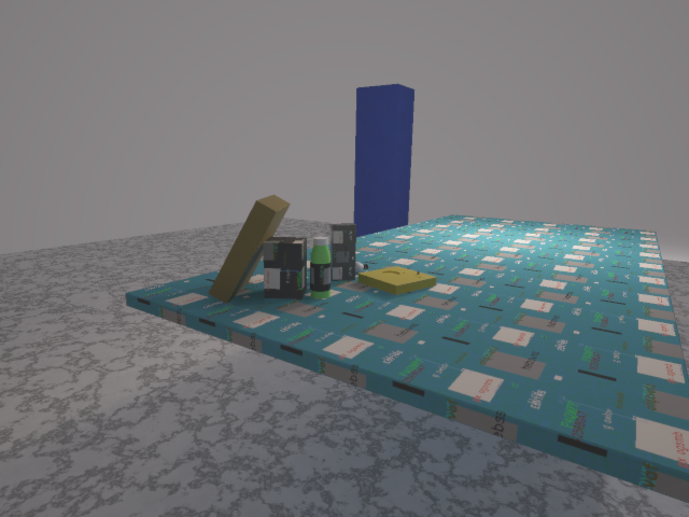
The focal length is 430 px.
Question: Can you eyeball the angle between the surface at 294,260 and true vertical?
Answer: 0 deg.

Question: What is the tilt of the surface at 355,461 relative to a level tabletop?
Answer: 0 deg.

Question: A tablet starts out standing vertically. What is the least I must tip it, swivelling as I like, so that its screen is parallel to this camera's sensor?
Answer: 12 deg.

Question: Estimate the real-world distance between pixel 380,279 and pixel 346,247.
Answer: 12 centimeters.

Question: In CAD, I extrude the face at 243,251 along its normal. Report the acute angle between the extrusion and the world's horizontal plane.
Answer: 0 deg.

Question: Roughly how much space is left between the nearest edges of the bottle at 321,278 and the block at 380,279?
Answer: 11 centimeters.

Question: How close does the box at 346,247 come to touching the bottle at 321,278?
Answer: 10 centimeters.

